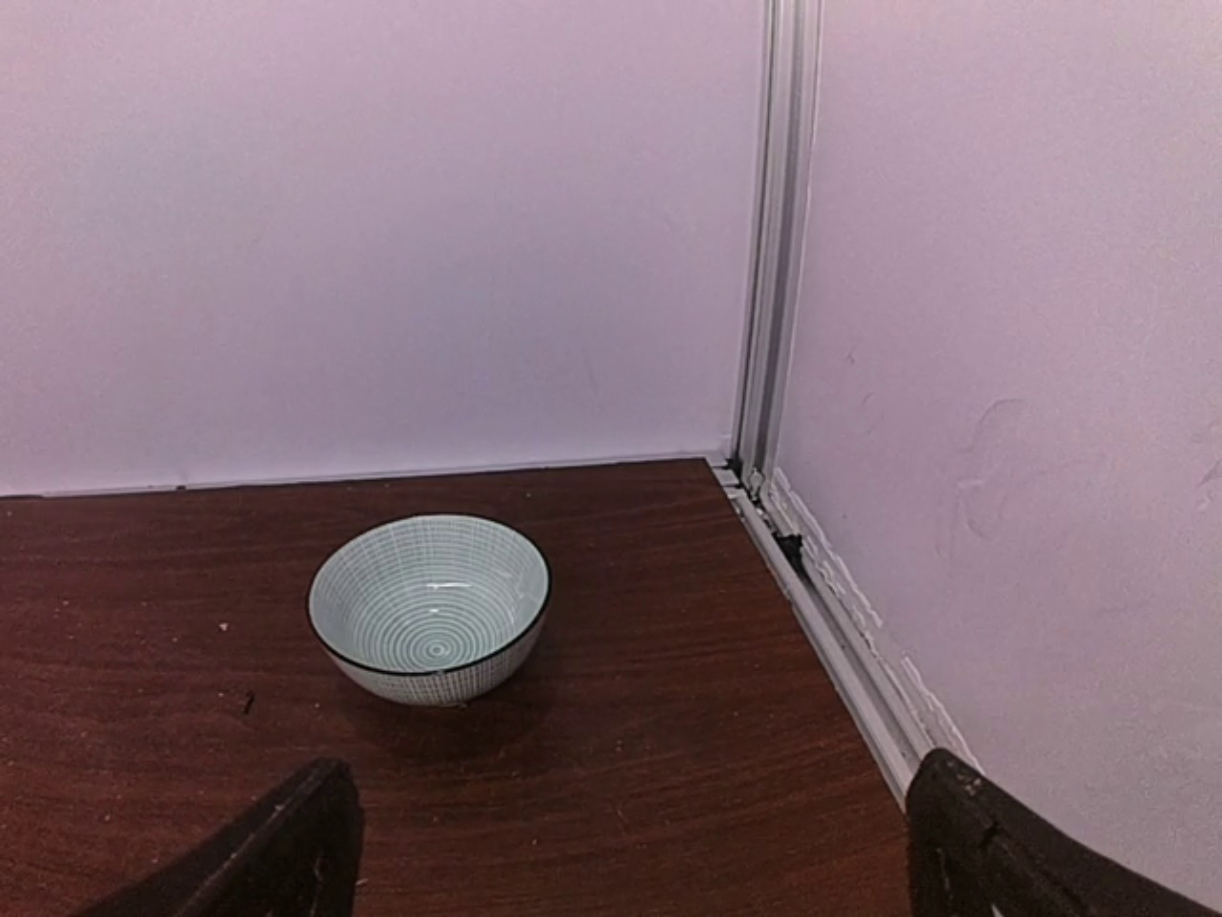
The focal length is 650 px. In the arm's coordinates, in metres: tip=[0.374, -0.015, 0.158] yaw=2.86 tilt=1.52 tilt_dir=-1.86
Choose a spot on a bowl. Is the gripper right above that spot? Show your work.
Bowl: at (430, 602)
Where the gripper would land: below the image
Offset right in the image ≈ -0.096 m
Offset up in the image ≈ 0.187 m
Image right, in the arm's axes = (cos(yaw), sin(yaw)) = (cos(2.86), sin(2.86)) = (-0.961, 0.278)
Image up, in the arm's axes = (-sin(yaw), cos(yaw)) = (-0.278, -0.961)
Move = offset right * image right + offset up * image up = -0.096 * (-0.961, 0.278) + 0.187 * (-0.278, -0.961) = (0.040, -0.206) m
New position = tip + move = (0.374, -0.015) + (0.040, -0.206) = (0.414, -0.221) m
Distance to move = sqrt(0.040^2 + (-0.206)^2) = 0.210 m
Lined up (within 0.02 m)? 0.210 >= 0.02, so no
